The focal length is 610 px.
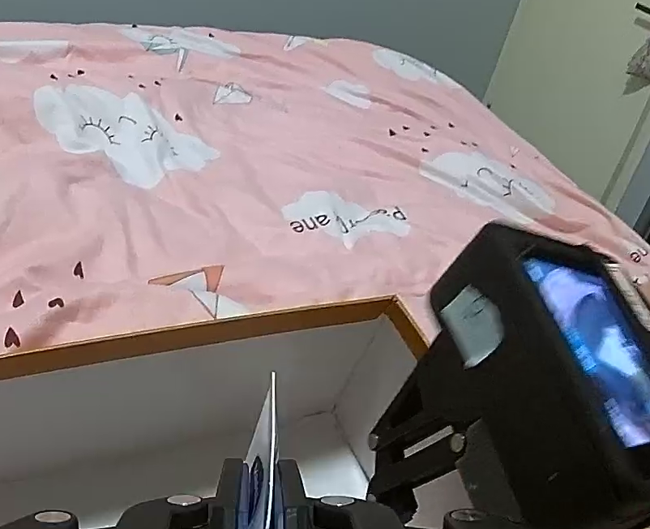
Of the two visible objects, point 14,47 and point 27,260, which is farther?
point 14,47

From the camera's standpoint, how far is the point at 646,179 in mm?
1809

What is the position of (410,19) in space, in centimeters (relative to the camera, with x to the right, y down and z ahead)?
(30.9, -86.4, 201.2)

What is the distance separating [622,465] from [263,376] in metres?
0.22

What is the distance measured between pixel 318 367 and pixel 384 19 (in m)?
1.87

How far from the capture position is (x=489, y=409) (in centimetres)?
15.8

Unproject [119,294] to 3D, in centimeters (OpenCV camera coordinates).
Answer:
(-13.0, 1.7, 37.3)

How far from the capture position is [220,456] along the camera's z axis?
1.086ft

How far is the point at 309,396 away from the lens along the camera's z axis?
0.35 m

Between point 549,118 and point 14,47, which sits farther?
point 549,118

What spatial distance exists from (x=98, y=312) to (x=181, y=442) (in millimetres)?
98

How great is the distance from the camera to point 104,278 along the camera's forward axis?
0.43 meters

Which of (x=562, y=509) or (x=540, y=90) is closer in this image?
(x=562, y=509)

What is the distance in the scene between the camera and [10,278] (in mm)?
391

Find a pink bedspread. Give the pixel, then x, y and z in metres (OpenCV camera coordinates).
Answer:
(17, 178), at (-0.267, -0.082, 0.485)

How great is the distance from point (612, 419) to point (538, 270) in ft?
0.16

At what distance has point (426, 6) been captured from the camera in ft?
6.58

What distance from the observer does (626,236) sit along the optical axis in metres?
0.85
